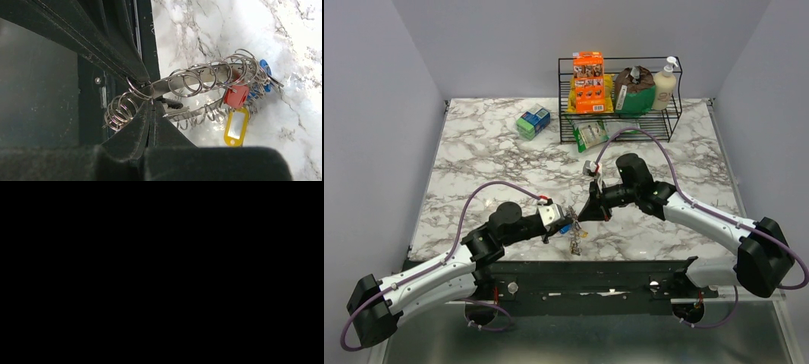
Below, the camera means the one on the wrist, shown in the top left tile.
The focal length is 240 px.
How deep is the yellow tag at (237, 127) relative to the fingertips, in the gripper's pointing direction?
1.9 inches
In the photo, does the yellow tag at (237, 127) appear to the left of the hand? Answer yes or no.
No
